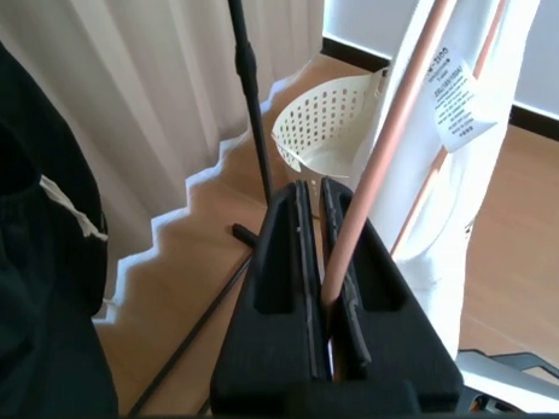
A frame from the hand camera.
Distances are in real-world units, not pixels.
need distance the spot at pixel (262, 46) to the spot at pixel (178, 187)
Answer: 1.9 feet
Report the depth value at the spot at pixel (27, 262).
Answer: 1.2 feet
What distance separates the spot at pixel (262, 46) from the camera?
Answer: 4.6 feet
Using depth, how far is the spot at pixel (499, 191) from the spot at pixel (478, 278)?
Answer: 1.2 feet
Guess how far the spot at pixel (178, 187) is from the lens.
Answer: 4.5 feet
The spot at pixel (499, 191) — depth?
Answer: 4.5 feet
Quick check: how far is the spot at pixel (181, 155) from the spot at pixel (27, 262)?
Answer: 3.4 feet
Is the spot at pixel (181, 155) at less than 10 feet from the camera? (Y/N)
Answer: Y
